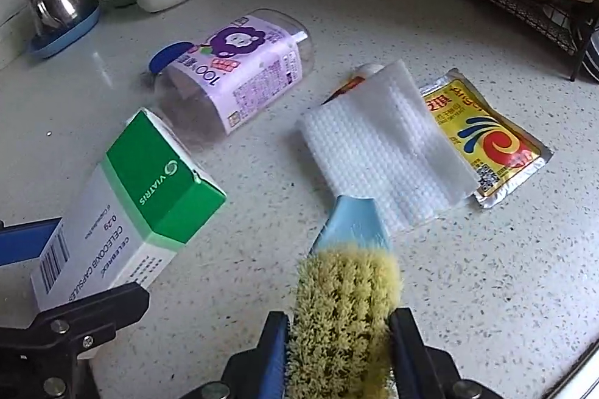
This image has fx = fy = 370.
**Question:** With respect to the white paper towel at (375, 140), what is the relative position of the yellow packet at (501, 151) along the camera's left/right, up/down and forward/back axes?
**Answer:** right by 79 millimetres, then down by 3 millimetres, then forward by 4 millimetres

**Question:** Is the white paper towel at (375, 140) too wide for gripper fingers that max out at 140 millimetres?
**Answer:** no

